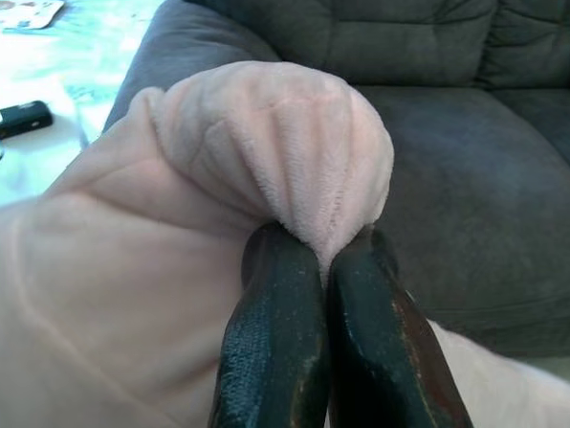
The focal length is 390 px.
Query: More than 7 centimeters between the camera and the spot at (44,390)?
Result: yes
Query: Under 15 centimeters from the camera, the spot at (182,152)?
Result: yes
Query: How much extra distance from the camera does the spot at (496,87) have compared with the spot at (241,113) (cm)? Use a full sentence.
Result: Relative to the spot at (241,113), the spot at (496,87) is further back by 81.4 centimeters.
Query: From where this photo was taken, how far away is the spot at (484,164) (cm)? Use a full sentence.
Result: The estimated depth of the spot at (484,164) from the camera is 61.9 centimeters.
